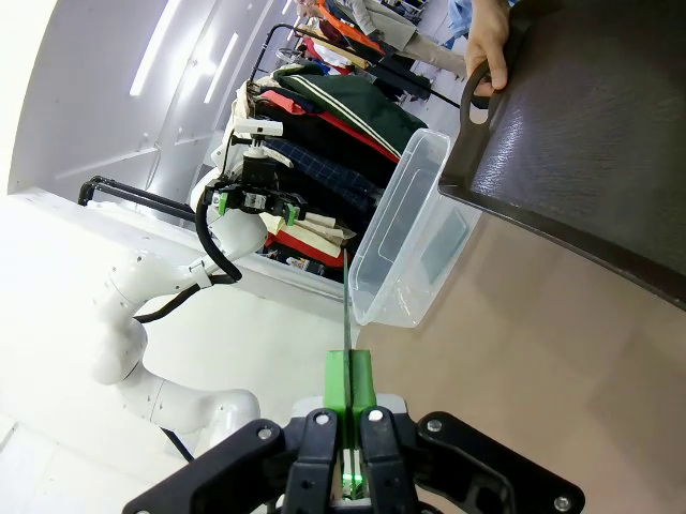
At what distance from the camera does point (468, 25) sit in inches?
60.74

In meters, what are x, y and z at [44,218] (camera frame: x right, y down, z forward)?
(-1.549, -0.244, 1.566)

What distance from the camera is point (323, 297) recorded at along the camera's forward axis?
2.095m

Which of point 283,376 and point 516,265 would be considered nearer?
point 516,265

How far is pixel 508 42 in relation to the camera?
1.271ft

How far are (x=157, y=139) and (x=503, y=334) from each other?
13.519 ft

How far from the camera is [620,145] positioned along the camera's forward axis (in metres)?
0.233

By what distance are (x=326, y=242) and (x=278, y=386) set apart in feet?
2.640

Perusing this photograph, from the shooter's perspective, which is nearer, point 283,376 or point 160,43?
point 283,376

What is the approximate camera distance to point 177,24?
2710 mm

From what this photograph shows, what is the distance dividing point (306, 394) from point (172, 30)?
308.9 centimetres

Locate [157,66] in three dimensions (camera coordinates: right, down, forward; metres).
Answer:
(-1.627, -1.737, 2.784)

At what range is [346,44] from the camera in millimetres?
3003

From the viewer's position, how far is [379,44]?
2.691 meters

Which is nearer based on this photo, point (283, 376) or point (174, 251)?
point (174, 251)

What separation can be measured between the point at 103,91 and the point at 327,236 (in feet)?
6.286

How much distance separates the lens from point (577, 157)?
0.281 m
